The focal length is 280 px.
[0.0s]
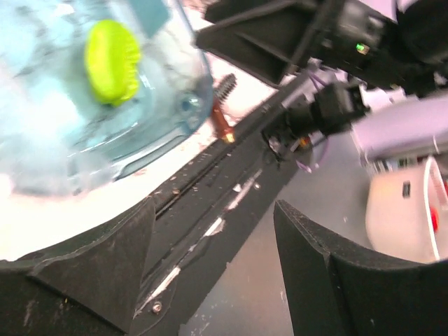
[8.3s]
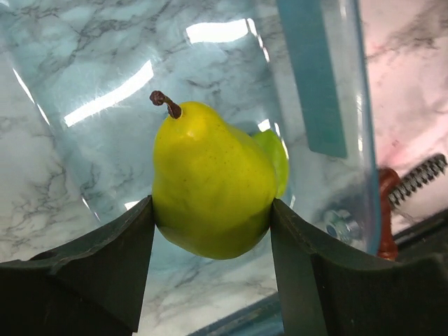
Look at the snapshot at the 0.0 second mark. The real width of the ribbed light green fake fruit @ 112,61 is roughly 54 millimeters.
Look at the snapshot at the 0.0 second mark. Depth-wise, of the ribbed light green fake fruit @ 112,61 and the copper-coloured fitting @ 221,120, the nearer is the ribbed light green fake fruit.
